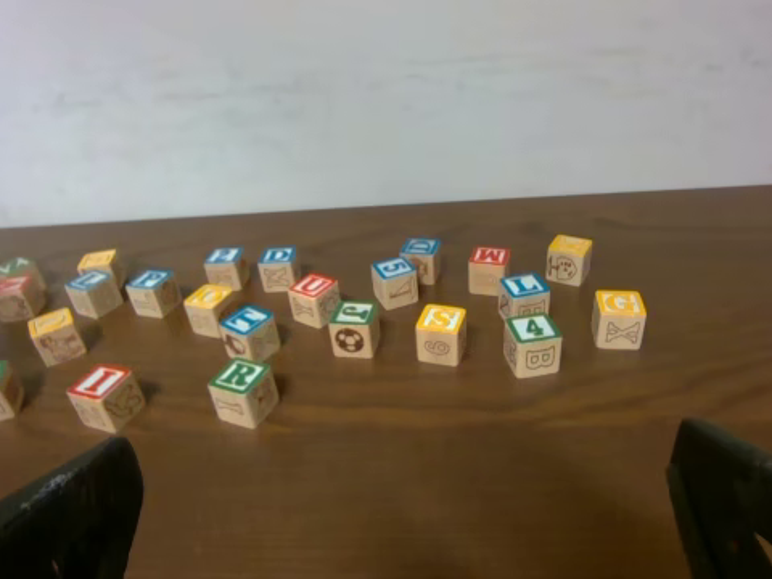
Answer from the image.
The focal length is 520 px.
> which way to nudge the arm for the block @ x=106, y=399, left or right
left
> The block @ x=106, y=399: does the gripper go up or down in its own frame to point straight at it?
down
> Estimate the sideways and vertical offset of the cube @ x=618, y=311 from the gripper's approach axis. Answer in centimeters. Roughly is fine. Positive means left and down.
(-15, 9)
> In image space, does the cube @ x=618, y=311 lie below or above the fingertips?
above
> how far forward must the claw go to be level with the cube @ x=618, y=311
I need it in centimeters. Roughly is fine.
25
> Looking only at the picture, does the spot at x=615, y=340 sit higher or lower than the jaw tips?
higher
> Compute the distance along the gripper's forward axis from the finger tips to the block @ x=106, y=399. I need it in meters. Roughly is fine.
0.20
